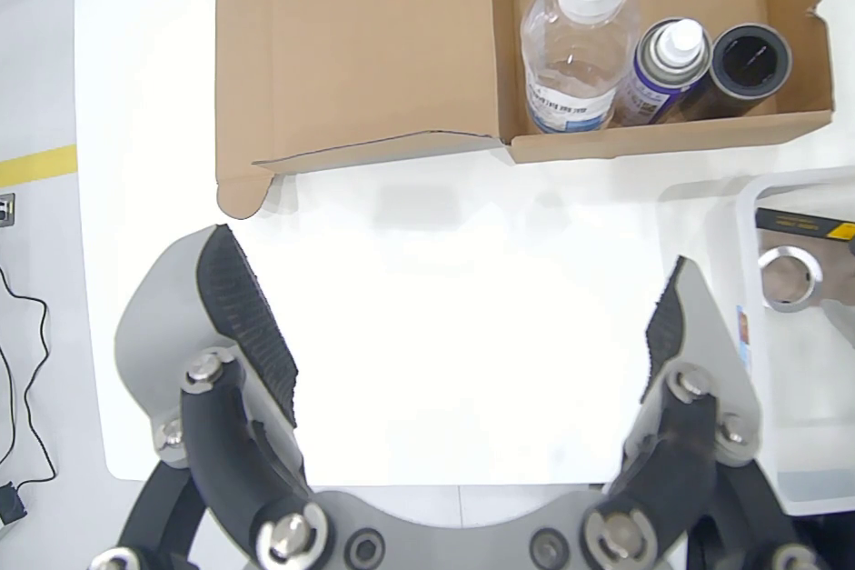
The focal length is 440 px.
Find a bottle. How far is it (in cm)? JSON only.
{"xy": [581, 28], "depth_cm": 20.7}
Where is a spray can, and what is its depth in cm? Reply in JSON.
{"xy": [671, 58], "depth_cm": 24.7}
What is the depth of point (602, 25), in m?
0.205
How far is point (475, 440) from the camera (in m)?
0.373
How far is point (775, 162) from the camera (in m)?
0.333
